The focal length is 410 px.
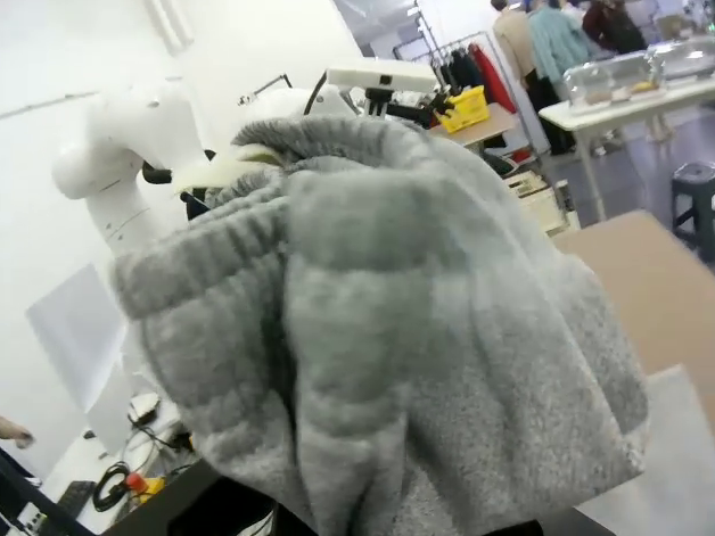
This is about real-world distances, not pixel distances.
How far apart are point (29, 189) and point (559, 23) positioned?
14.349 ft

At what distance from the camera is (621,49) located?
263.1 cm

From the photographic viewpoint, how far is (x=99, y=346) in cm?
92.5

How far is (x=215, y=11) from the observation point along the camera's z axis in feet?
11.817

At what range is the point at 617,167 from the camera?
2.955 meters

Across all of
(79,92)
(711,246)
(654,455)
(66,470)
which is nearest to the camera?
(654,455)

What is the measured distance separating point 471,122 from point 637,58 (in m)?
1.129

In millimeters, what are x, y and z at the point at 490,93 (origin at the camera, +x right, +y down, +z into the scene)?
(1224, -1614, 3444)

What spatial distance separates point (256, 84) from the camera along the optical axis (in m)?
3.887

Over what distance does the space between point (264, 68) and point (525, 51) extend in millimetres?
2585

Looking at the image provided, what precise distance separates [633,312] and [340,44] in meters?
3.891

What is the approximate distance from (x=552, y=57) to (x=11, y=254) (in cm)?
433.9

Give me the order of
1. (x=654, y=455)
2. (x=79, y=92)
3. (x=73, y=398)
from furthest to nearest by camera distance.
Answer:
(x=79, y=92) → (x=73, y=398) → (x=654, y=455)

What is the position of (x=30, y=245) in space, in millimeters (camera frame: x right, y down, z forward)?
(-2147, -162, 2091)

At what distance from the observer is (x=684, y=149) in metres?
2.612

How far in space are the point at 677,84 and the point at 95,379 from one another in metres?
2.297

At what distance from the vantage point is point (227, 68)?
3868 mm

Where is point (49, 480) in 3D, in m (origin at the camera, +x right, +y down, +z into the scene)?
(-0.997, 0.682, 0.927)

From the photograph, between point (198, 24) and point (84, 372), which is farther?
point (198, 24)

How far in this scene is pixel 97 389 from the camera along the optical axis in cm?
77.2

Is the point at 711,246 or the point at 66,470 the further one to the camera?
the point at 711,246

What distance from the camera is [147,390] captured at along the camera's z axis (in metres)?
1.131

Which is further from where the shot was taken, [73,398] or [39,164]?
[39,164]
